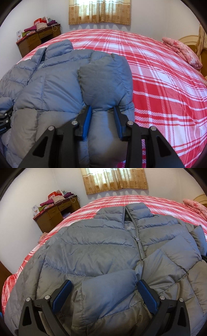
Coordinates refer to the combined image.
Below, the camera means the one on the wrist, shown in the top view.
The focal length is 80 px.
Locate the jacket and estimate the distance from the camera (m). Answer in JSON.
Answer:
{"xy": [51, 87], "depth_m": 0.115}

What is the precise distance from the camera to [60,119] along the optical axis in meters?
0.093

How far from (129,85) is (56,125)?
0.384ft

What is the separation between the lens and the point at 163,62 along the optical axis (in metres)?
0.251

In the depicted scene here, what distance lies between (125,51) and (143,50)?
0.110 metres

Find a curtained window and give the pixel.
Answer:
(99, 11)

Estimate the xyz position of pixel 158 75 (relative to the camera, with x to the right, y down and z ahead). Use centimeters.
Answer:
(17.0, -3.6, 18.5)

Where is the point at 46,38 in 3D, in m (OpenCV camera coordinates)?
(-1.373, -1.239, 1.318)

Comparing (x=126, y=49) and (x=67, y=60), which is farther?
(x=126, y=49)

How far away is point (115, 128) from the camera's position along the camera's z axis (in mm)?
79

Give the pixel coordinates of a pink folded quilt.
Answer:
(183, 53)

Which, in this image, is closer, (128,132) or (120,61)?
(128,132)

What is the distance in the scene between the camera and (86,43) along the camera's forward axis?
341mm

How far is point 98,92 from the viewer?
0.103 meters

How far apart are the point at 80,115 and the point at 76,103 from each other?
0.100ft

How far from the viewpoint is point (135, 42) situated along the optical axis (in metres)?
0.419

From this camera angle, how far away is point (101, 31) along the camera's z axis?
0.679 meters

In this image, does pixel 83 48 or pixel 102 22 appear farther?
pixel 102 22

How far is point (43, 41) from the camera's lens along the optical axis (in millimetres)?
1277

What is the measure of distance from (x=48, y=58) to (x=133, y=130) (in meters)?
0.269
